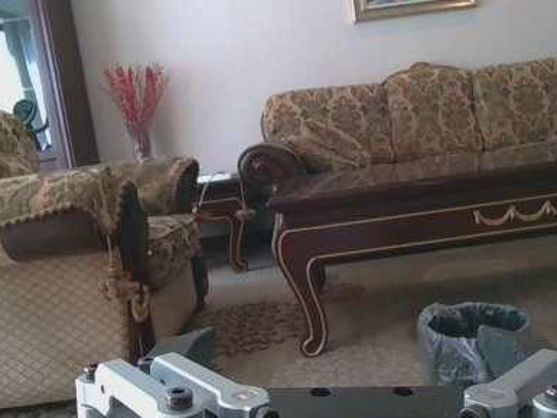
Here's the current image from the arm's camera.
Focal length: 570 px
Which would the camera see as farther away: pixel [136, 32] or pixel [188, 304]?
pixel [136, 32]

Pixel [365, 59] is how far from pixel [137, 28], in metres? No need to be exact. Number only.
1.5

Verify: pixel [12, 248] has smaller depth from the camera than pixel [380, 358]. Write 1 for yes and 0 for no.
1

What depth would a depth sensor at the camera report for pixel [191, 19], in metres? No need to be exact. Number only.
3.8

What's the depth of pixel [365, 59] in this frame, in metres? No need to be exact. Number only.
3.7

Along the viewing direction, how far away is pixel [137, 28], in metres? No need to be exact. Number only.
3.8

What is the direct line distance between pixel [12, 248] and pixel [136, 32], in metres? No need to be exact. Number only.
2.7

